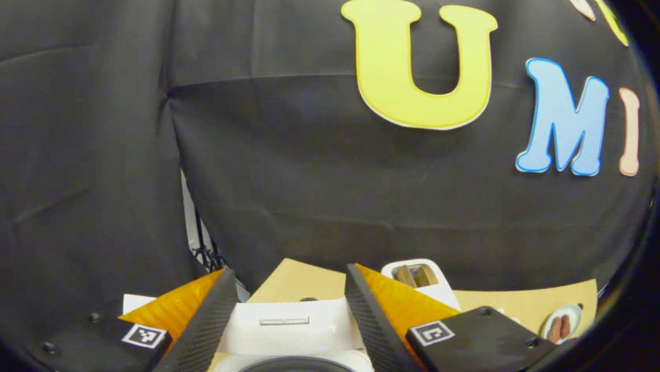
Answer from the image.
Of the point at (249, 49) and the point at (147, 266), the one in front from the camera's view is the point at (249, 49).
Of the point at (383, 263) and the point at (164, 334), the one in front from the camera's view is the point at (164, 334).
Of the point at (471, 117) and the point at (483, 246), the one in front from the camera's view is the point at (471, 117).
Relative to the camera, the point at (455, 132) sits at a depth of 50.5 centimeters.
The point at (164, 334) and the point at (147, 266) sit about 78.3 centimeters from each other.
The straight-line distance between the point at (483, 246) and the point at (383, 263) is 30.8 centimeters.
